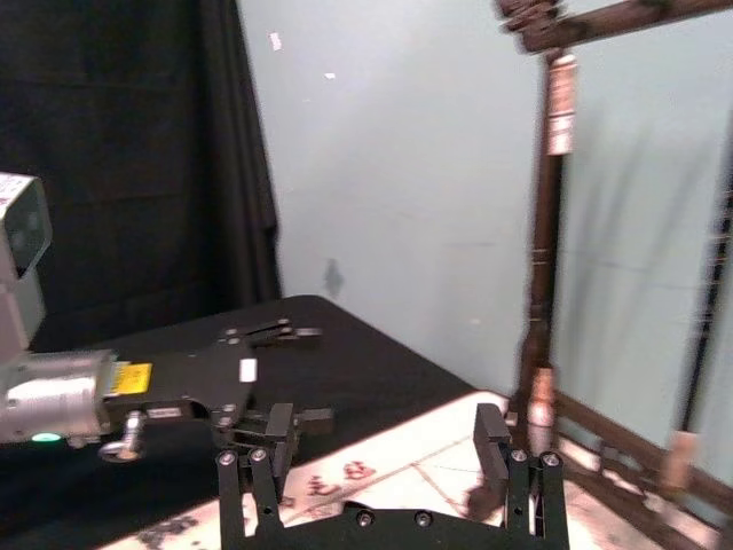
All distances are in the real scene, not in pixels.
Prompt: distance the point at (289, 272) and the point at (674, 234)
Response: Approx. 78.7 cm.

Prompt: distance the point at (270, 389) and the point at (399, 55)
Response: Approx. 43.0 cm.

Prompt: distance the point at (56, 95) and the point at (25, 130)
Response: Approx. 7.4 cm.

Prompt: At what distance from the camera does the point at (25, 130) appear?
Response: Approx. 71.4 cm.

